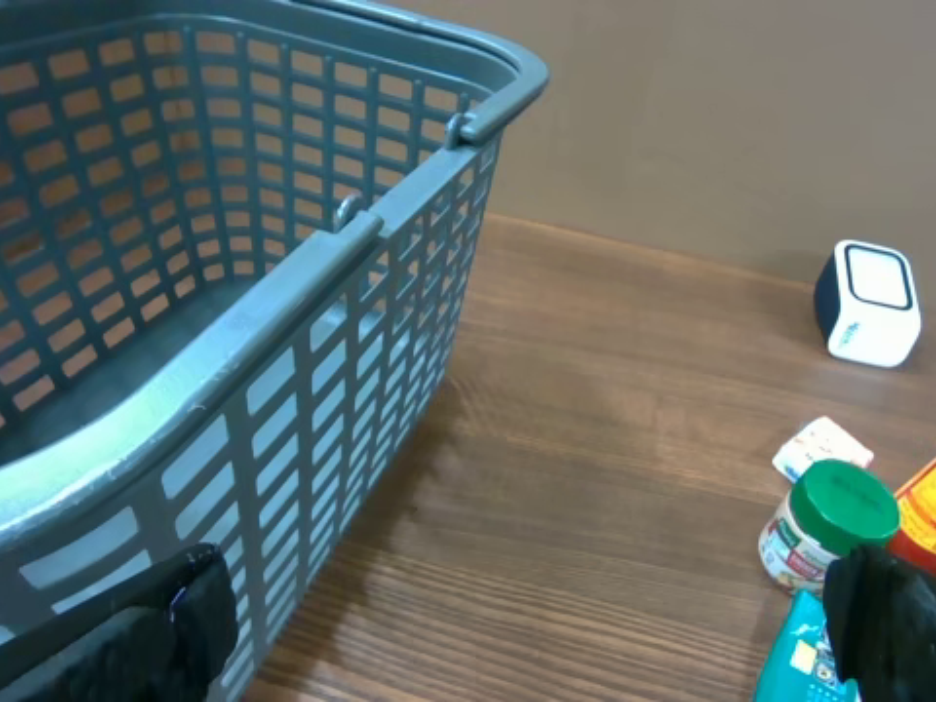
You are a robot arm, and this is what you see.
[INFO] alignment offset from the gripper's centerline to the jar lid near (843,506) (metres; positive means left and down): [-0.20, 0.20]
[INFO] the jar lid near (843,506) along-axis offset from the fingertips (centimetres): 26
